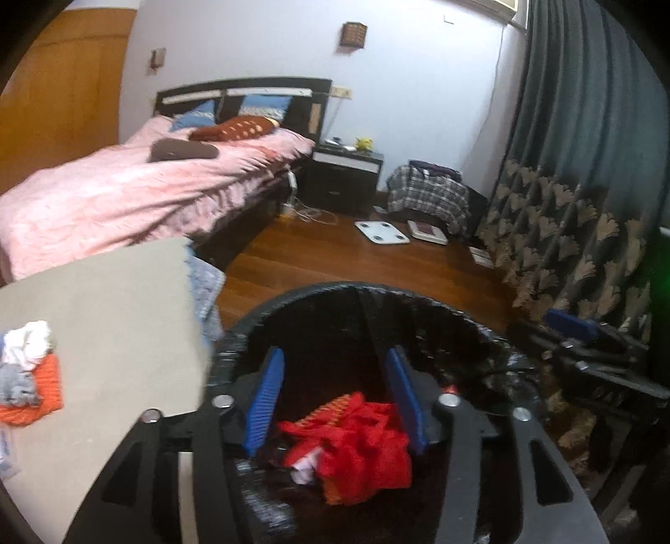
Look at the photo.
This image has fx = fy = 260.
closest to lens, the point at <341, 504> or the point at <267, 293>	the point at <341, 504>
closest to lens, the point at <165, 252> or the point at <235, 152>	the point at <165, 252>
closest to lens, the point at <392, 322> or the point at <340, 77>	the point at <392, 322>
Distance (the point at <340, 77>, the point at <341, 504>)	2300 mm
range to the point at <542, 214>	1007 mm
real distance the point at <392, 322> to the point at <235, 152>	1091 mm
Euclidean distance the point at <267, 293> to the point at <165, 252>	709 mm
